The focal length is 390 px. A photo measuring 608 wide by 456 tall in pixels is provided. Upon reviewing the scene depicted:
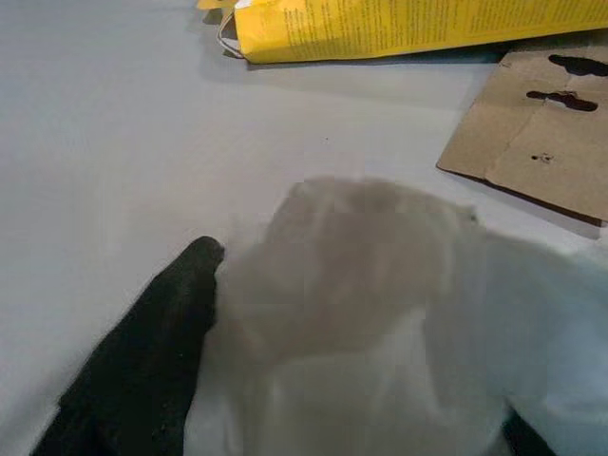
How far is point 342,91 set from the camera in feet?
0.494

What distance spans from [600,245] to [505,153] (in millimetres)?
39

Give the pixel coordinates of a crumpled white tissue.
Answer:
(380, 314)

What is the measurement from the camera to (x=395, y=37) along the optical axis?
147 millimetres

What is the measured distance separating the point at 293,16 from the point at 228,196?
7.7 centimetres

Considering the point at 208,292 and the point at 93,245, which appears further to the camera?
the point at 93,245

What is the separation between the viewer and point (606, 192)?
110 millimetres

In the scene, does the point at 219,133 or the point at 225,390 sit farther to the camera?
the point at 219,133

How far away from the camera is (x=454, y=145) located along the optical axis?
0.128 meters

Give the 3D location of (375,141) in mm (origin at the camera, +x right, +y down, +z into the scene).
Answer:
(24, -29, 132)

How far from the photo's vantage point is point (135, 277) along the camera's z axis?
101 mm

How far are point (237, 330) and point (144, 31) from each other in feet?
0.577

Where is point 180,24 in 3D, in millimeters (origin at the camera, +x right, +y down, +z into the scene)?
(-63, -102, 192)

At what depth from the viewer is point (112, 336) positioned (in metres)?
0.067

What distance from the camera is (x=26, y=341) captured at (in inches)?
3.70

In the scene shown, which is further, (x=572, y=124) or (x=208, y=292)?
(x=572, y=124)

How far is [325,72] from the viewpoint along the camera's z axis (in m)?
0.159

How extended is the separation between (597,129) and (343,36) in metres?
0.095
